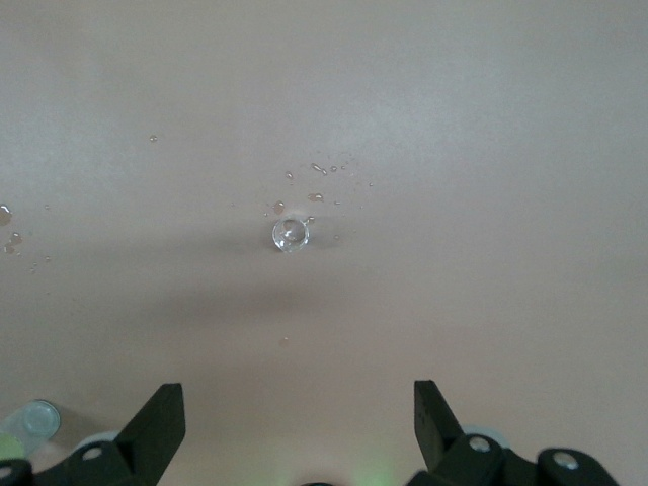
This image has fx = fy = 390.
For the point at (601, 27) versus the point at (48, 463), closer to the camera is the point at (601, 27).
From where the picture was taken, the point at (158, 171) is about 60.1 centimetres away.
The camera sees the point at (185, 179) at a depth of 60.3 centimetres.
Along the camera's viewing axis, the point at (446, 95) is 57.7 centimetres out.
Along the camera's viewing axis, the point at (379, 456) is 68.8 centimetres out.
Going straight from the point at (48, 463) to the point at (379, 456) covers 59.3 centimetres.
